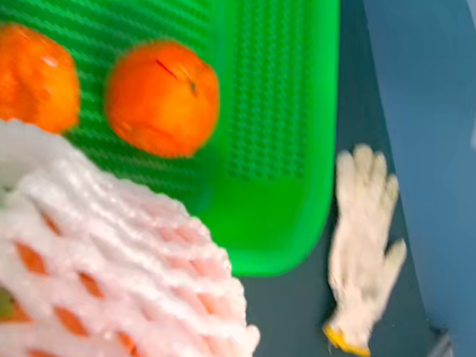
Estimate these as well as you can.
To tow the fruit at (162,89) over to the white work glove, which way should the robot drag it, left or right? Right
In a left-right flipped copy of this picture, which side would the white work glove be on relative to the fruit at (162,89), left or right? Left
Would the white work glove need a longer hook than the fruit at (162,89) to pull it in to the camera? Yes
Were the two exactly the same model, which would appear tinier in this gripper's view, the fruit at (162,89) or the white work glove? The white work glove
